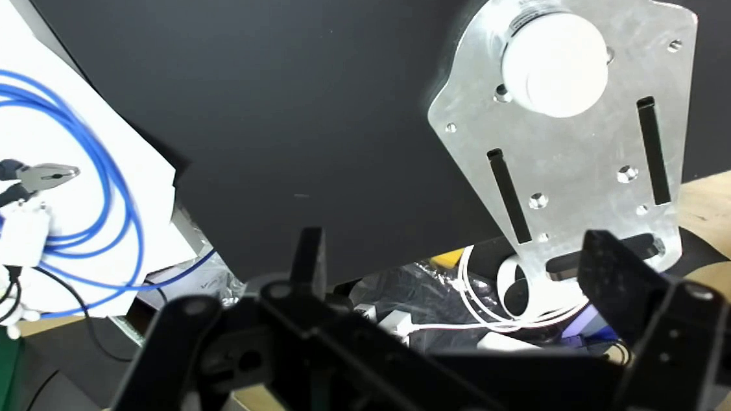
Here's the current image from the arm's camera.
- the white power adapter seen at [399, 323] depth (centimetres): 76.6
